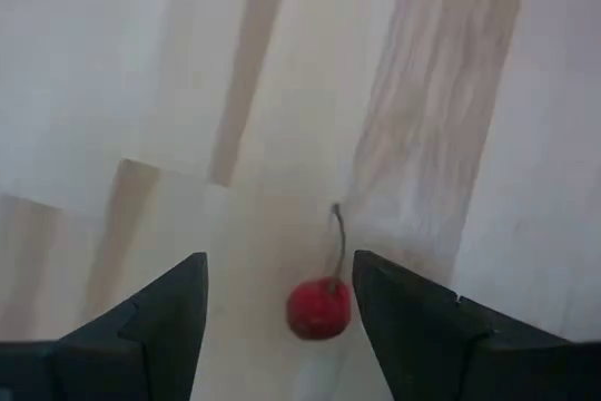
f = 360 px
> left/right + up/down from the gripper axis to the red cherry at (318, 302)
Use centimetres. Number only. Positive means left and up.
[-1.4, -2.1]
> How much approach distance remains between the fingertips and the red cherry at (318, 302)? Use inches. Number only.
0.4
